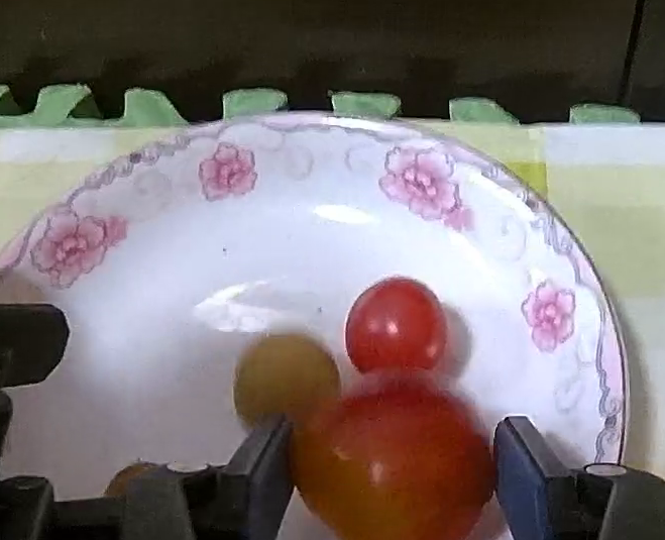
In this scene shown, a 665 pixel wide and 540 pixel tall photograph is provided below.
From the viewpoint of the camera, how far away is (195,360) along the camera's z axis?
22.1 cm

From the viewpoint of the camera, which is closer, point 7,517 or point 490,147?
point 7,517

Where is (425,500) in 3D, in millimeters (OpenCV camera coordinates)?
(17, 44, 138)

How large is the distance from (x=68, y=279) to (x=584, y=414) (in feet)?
0.522

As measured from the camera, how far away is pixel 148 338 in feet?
0.743

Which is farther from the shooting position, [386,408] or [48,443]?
[48,443]

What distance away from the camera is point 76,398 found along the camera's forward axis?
0.698ft

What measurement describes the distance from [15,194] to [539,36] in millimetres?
214

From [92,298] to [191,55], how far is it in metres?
0.122

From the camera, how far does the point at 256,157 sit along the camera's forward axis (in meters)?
0.246

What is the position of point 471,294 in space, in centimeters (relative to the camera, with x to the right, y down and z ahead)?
(4.1, 0.7, 21.7)

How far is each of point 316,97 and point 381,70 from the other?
0.103 ft

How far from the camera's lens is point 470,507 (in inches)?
5.55

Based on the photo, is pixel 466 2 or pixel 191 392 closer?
pixel 191 392

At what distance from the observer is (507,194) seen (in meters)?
0.213

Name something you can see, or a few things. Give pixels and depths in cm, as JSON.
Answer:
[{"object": "large tomato", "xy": [393, 481], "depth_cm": 13.8}]

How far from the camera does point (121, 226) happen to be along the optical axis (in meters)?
0.240

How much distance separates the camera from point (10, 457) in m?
0.194
